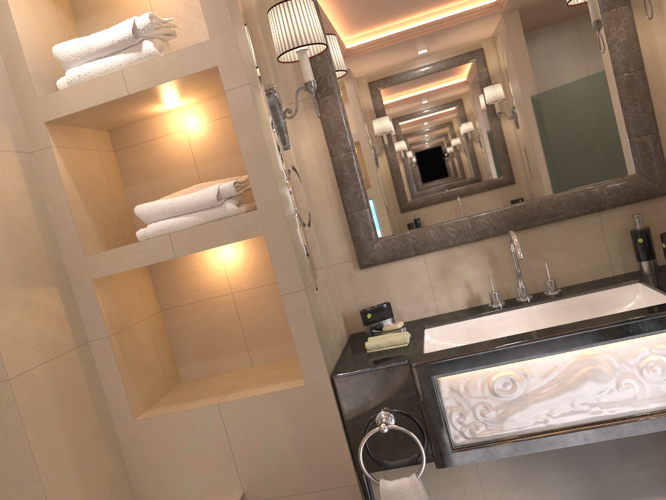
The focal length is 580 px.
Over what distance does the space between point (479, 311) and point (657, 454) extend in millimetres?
811

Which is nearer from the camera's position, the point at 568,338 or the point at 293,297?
the point at 568,338

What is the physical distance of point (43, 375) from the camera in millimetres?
1675

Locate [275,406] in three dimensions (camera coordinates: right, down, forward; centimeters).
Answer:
(-18, 50, 183)

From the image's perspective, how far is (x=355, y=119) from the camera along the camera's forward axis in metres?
2.15

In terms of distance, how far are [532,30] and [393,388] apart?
1.32 meters

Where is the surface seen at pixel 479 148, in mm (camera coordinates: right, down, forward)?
(530, -369, 2092)

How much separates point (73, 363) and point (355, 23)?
152cm

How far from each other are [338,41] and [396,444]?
142cm

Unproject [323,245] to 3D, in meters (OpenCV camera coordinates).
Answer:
(-0.04, -0.02, 2.19)

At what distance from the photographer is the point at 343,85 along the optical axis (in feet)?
7.03

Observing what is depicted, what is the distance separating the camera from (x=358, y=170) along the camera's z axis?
7.09 feet

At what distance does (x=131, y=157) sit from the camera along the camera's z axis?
2.20 meters

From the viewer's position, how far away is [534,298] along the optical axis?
207cm

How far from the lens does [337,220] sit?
223cm

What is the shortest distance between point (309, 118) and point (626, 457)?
170cm

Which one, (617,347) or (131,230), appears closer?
(617,347)

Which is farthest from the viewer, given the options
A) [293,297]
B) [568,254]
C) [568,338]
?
[568,254]

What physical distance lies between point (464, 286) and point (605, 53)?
947 mm

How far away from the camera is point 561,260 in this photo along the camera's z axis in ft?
6.93

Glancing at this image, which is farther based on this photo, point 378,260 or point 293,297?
point 378,260

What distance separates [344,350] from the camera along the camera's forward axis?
6.72 ft

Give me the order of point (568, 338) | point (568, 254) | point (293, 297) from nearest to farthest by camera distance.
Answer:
point (568, 338) < point (293, 297) < point (568, 254)
